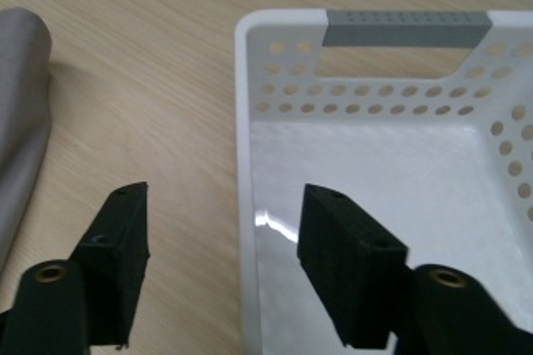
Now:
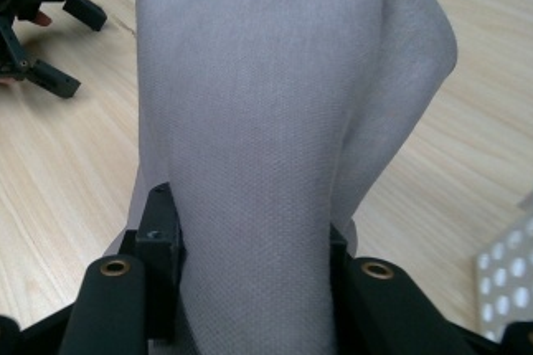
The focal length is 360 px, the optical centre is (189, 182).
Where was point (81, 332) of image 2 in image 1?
on the gripper
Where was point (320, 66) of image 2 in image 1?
out of view
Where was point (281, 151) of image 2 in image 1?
out of view
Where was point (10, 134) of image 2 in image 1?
out of view
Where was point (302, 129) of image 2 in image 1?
out of view
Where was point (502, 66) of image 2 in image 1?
out of view
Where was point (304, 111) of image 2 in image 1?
out of view
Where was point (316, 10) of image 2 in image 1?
out of view
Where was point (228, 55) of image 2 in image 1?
out of view
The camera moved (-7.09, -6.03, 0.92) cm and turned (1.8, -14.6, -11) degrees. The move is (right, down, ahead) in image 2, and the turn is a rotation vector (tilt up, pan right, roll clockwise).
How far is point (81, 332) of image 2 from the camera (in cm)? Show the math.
Same point in image 1: it moves with the camera, so can't triangulate
Depth ≈ 5.3 cm
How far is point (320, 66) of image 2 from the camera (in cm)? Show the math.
Same point in image 1: out of view, so can't triangulate
Depth ≈ 7.4 cm
